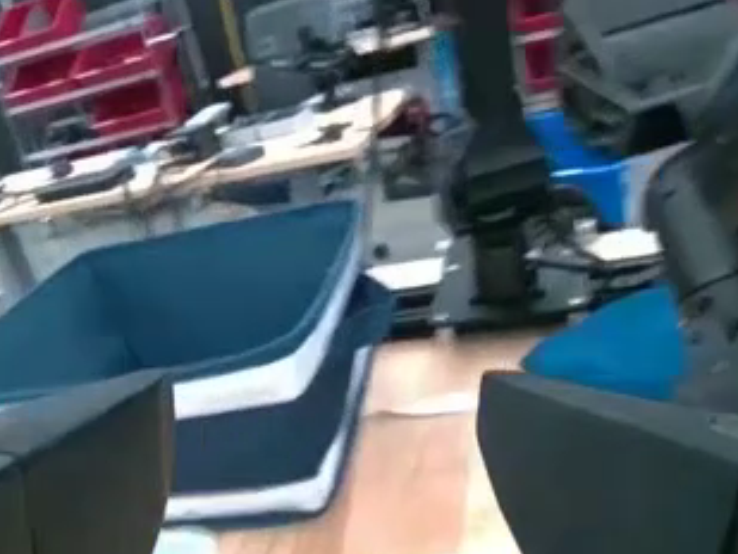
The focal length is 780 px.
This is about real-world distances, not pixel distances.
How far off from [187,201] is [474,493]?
5.454 ft

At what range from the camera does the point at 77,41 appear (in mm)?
4389

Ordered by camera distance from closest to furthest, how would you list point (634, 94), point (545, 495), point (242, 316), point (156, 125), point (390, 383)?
point (545, 495) → point (634, 94) → point (390, 383) → point (242, 316) → point (156, 125)

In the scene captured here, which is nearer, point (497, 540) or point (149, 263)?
point (497, 540)

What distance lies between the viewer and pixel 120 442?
3.07 inches

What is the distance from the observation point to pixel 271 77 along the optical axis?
2589 millimetres

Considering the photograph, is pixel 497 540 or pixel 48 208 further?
pixel 48 208

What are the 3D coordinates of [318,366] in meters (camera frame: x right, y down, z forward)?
(-0.031, 0.053, 0.459)

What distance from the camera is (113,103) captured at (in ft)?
14.94

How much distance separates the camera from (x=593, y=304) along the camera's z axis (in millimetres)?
638

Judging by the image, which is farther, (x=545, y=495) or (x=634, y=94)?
(x=634, y=94)

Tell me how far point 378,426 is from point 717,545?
0.51m

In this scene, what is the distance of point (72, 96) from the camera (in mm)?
4539

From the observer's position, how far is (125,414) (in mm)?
79

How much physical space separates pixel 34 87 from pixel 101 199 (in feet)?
9.84

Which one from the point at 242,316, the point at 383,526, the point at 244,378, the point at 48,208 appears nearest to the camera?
the point at 244,378

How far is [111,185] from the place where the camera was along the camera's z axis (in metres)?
2.08

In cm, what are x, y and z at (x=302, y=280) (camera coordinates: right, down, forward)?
(-6.1, 0.3, 67.7)

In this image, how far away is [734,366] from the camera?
0.890 ft

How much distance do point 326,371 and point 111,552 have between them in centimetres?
40.1

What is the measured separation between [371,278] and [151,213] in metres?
1.57

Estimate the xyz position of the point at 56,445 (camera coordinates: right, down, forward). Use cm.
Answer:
(-2.7, 1.4, 6.3)

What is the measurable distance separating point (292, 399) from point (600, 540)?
361 millimetres
